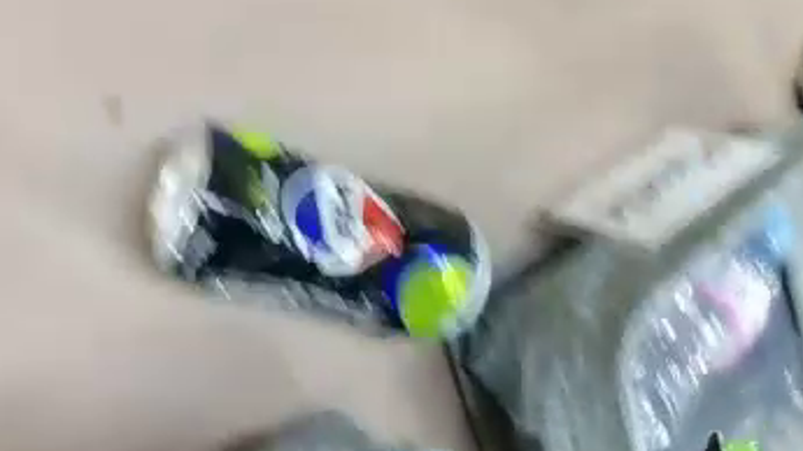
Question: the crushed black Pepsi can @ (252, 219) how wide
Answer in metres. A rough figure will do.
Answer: Just about 0.06 metres.

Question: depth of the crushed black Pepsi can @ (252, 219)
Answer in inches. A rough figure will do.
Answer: It's about 12 inches away.

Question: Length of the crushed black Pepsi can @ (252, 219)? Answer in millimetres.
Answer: Looks like 139 millimetres.

